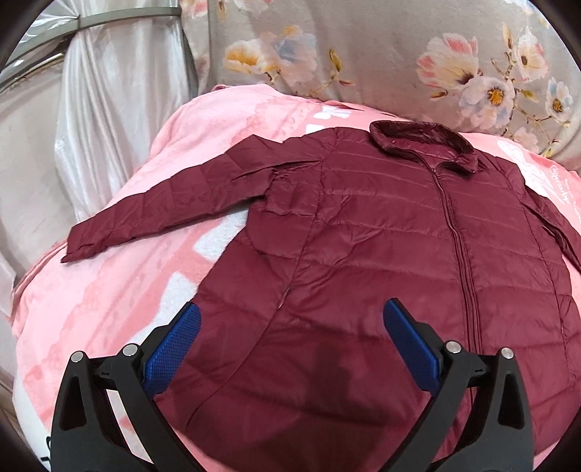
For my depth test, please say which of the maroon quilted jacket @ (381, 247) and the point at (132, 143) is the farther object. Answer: point at (132, 143)
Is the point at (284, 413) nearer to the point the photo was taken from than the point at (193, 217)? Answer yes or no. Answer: yes
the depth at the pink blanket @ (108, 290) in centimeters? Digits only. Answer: 21.0
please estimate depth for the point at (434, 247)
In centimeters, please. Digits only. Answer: 20.0
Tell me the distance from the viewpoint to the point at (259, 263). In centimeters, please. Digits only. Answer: 21.5
